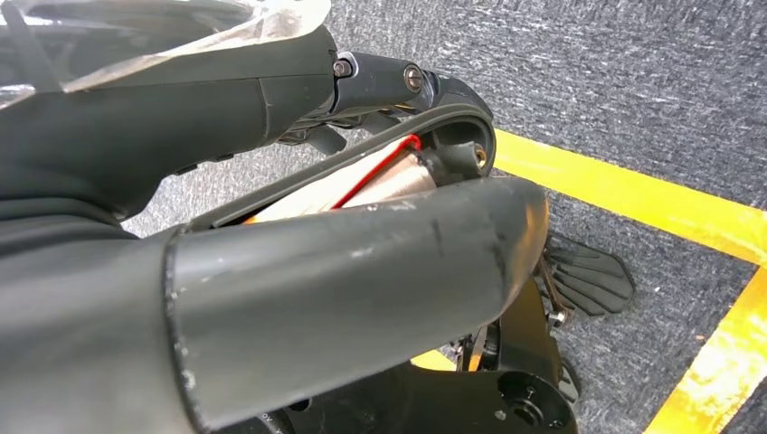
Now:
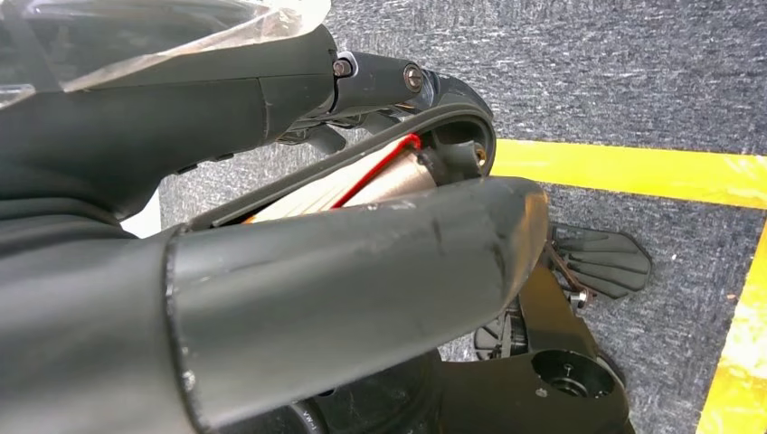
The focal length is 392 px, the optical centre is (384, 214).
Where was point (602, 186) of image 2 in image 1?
[606, 206]
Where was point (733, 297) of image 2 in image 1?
[702, 339]
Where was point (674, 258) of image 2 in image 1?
[657, 290]
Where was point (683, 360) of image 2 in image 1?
[639, 384]
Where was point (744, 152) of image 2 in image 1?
[753, 204]
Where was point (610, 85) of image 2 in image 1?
[641, 107]
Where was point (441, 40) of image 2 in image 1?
[481, 20]
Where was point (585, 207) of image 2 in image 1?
[584, 222]
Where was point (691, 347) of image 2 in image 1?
[650, 374]
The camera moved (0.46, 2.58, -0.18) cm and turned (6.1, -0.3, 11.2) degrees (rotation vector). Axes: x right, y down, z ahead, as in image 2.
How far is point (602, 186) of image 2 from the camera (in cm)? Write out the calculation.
Same point in image 1: (606, 206)
Lens distortion: small
Without the rotation = (606, 206) rotated by (-6.1, 0.3, -11.2) degrees = (606, 204)
Disparity in y = 204 - 186 = 18 px
Pixels from centre = 204 - 214 = -10 px
Depth = (focal length * move down - pixels from centre * move ahead) / disparity = (392 * 2.58 - (-10) * (-0.18)) / 18 = (1011.36 - 1.8) / 18 = 1009.56 / 18 = 56.1 cm
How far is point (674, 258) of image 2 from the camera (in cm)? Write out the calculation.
Same point in image 1: (657, 290)
Lens distortion: small
Without the rotation = (657, 290) rotated by (-6.1, 0.3, -11.2) degrees = (679, 278)
Disparity in y = 278 - 258 = 20 px
Pixels from centre = 278 - 214 = 64 px
Depth = (focal length * move down - pixels from centre * move ahead) / disparity = (392 * 2.58 - 64 * (-0.18)) / 20 = (1011.36 - (-11.52)) / 20 = 1022.88 / 20 = 51.1 cm
